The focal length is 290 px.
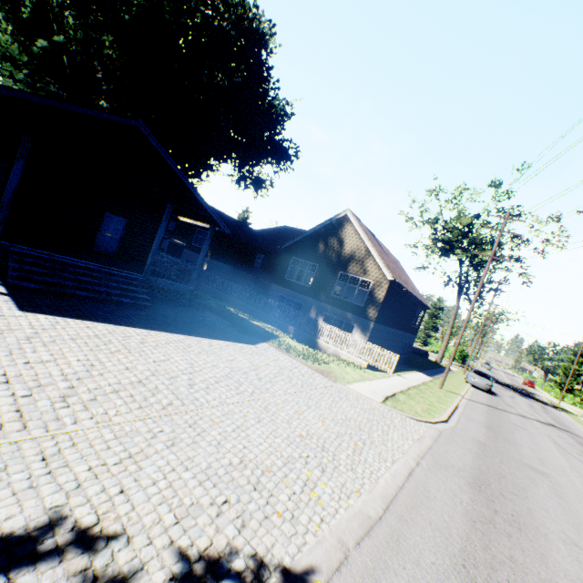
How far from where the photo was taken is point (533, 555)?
5211 mm

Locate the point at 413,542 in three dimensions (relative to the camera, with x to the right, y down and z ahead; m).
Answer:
(1.84, 3.81, 4.42)

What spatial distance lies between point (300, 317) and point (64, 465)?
18550 millimetres

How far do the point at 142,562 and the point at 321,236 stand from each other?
934 inches

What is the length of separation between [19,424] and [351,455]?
5.70m

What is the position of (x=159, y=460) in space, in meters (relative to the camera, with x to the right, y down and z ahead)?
(-1.87, 2.40, 4.13)

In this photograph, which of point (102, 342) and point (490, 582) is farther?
point (102, 342)

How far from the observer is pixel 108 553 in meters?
2.76

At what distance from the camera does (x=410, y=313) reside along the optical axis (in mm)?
28312

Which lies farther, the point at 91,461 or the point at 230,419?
the point at 230,419

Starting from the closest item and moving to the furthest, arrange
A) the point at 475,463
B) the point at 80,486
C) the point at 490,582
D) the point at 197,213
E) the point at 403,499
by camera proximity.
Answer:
the point at 80,486, the point at 490,582, the point at 403,499, the point at 475,463, the point at 197,213

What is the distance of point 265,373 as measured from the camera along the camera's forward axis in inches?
375

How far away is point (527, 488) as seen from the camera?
809 cm

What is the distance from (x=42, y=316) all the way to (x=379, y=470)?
8976 millimetres

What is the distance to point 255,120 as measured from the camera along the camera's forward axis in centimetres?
3070

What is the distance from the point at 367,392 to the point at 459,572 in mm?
7360

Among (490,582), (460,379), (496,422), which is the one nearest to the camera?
(490,582)

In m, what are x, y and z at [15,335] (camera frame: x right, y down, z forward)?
(-5.81, 0.93, 6.13)

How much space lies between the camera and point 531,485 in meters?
8.39

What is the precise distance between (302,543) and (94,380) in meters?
4.60

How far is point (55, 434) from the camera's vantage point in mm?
3969

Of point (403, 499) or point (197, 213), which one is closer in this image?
point (403, 499)

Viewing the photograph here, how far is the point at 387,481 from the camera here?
19.1ft
